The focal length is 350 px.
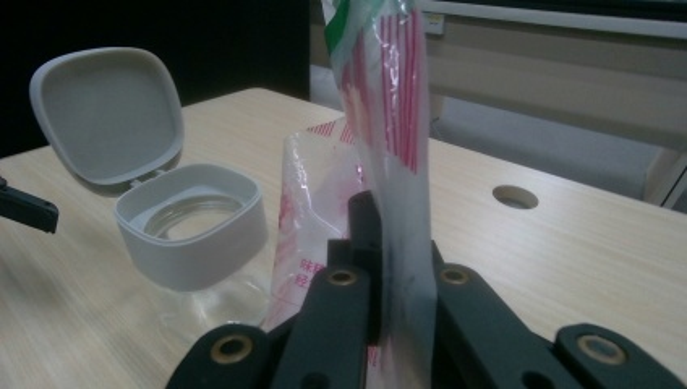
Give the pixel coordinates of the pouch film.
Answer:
(389, 122)

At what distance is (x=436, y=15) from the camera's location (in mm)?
1562

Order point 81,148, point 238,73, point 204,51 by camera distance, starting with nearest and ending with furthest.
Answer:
point 81,148 < point 204,51 < point 238,73

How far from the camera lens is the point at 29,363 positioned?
0.230 m

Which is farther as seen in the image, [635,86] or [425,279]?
[635,86]

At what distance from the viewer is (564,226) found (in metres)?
0.361

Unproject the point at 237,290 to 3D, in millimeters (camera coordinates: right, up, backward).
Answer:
(-83, -76, -280)

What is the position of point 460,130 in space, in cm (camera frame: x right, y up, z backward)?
(76.1, 41.9, -224.5)

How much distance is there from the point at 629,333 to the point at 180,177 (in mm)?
340

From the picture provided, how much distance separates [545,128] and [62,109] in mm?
2597

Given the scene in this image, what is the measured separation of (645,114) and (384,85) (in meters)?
1.613

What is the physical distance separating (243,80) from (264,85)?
108 mm

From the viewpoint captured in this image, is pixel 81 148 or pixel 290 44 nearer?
pixel 81 148

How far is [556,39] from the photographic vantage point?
4.475 ft

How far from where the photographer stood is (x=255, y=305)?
0.267 metres

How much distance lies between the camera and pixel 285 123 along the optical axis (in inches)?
22.18

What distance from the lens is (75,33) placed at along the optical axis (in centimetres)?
73.4

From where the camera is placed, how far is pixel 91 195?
0.387 m
